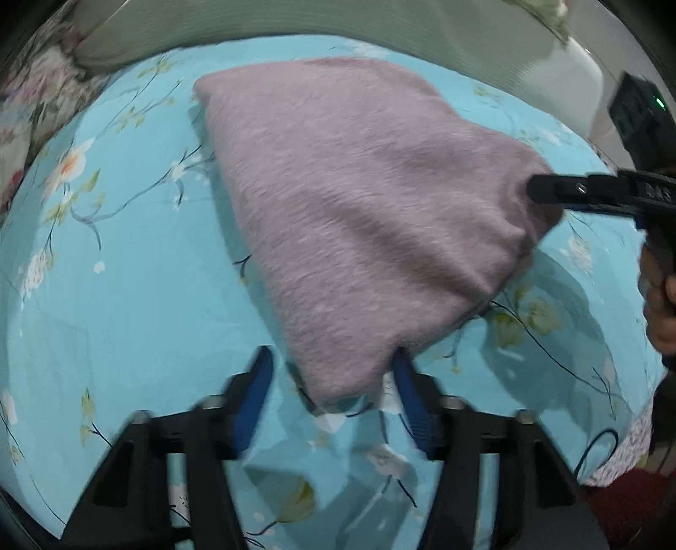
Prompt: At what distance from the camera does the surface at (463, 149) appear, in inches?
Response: roughly 6.4in

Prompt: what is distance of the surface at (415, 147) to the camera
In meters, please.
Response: roughly 0.159m

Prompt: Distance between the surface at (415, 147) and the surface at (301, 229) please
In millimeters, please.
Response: roughly 104mm

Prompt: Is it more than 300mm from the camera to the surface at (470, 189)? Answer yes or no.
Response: no

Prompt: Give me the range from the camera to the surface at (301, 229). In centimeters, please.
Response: roughly 12.7cm

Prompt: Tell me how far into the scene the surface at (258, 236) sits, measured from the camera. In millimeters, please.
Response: roughly 131mm

